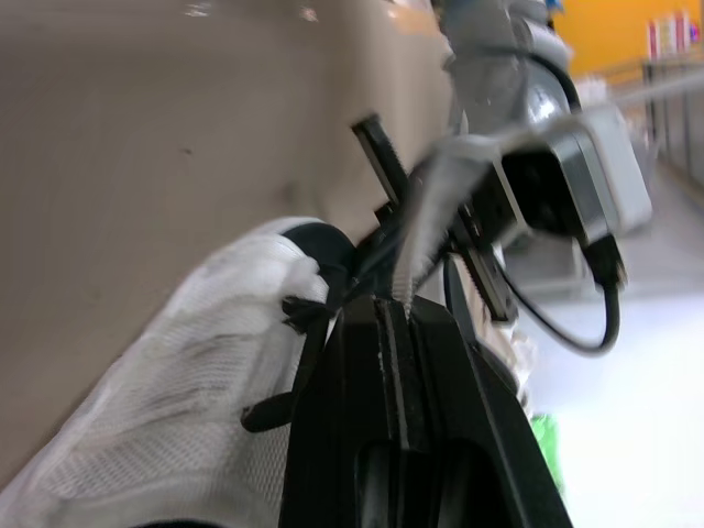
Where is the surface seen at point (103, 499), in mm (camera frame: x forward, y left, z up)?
(96, 56, -53)

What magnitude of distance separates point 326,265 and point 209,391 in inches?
3.27

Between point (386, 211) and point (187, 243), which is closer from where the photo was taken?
point (187, 243)

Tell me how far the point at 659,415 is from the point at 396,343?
98.4cm

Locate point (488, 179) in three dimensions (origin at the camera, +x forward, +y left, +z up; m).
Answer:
(0.179, -0.057, 0.036)

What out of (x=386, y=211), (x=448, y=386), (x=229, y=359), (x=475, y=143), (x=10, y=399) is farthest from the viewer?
(x=386, y=211)

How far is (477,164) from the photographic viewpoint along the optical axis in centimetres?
16.9

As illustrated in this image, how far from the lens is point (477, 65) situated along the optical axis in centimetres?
25.2

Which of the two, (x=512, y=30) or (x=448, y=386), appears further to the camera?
(x=512, y=30)

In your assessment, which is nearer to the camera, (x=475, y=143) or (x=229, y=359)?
(x=229, y=359)

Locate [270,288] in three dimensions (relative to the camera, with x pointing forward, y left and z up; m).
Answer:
(0.148, 0.029, -0.008)

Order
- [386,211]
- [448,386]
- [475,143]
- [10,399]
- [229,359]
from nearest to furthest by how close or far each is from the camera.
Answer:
[448,386], [10,399], [229,359], [475,143], [386,211]

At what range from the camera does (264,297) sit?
0.144 metres

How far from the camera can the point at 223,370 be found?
120mm

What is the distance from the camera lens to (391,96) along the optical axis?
1.134ft

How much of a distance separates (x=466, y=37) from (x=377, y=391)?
258 millimetres

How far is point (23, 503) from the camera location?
0.309 ft

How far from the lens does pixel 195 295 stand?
0.137 m

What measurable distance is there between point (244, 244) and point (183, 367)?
0.176 feet

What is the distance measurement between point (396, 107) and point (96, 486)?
32.8cm

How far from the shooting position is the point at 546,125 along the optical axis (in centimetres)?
15.2

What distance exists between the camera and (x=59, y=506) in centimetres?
9.5

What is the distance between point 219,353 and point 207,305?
0.019m
